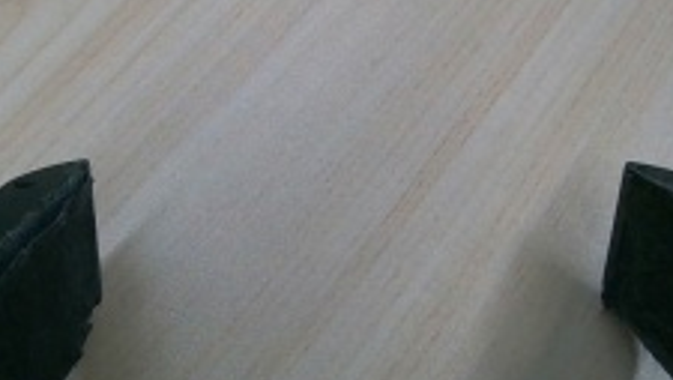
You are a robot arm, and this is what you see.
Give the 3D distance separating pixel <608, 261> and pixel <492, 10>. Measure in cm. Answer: Straight line: 5.8cm.
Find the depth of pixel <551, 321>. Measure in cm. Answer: That's 10.7cm.
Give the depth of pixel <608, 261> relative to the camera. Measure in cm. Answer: Maybe 10.1cm.
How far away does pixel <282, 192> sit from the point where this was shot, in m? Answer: 0.113m or so.
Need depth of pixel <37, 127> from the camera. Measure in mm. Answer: Close to 115mm.
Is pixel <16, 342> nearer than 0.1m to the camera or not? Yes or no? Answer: yes
